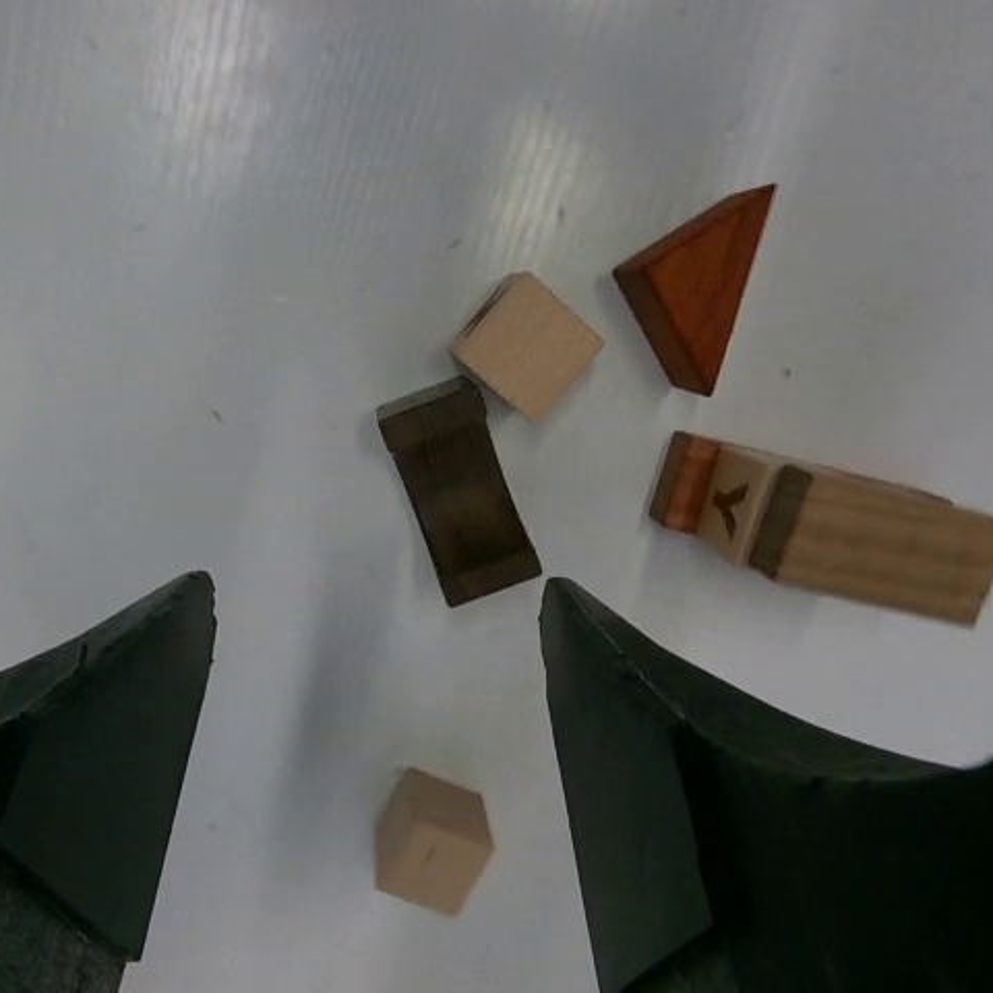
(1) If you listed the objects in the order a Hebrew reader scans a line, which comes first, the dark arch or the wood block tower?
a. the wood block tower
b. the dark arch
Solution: a
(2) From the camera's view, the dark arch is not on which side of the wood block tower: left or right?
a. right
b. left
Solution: a
